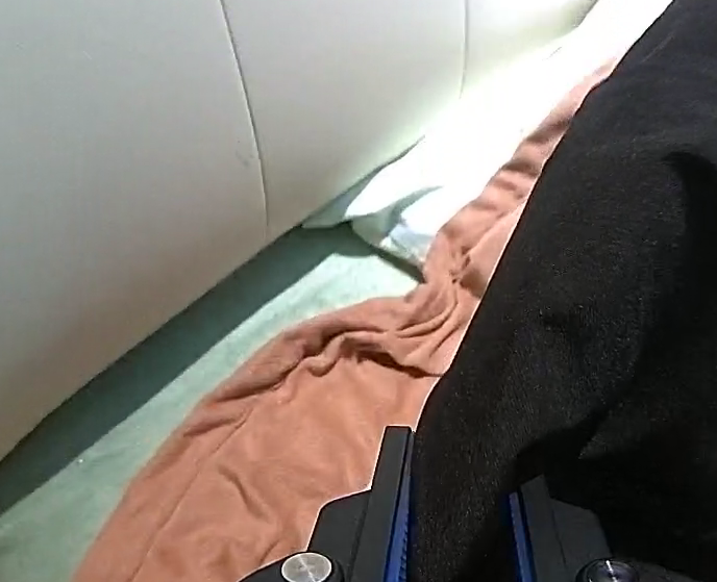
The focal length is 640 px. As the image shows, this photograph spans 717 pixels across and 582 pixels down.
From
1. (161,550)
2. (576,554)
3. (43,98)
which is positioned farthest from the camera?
(161,550)

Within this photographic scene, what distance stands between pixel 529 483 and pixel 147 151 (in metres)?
0.258

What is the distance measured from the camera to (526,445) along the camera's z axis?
9.2 centimetres

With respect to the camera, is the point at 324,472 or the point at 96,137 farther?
the point at 324,472

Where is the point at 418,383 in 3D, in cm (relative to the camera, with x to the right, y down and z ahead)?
(3.6, 5.6, 38.2)

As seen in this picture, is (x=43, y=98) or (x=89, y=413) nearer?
(x=43, y=98)

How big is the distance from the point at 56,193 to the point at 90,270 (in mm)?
48

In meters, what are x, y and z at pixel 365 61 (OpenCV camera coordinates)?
(0.002, -0.146, 0.390)

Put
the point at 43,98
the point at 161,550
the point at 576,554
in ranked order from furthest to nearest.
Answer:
the point at 161,550 > the point at 43,98 > the point at 576,554

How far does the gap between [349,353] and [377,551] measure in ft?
1.044

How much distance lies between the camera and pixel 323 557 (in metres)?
0.080

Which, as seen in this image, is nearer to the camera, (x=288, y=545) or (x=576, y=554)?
(x=576, y=554)

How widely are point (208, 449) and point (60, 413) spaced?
0.332 ft

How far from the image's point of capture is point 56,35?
0.760ft

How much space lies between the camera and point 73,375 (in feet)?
1.060

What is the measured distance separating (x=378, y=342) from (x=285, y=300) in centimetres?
8.4

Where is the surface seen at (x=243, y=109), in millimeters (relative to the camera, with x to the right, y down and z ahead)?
(-64, -97, 331)

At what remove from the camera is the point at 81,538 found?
312mm

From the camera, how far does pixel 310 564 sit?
0.079 metres

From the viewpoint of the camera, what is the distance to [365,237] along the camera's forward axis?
19.06 inches

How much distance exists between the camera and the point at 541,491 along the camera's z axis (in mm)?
92

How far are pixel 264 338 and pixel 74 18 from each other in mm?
241

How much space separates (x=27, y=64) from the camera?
0.227 m
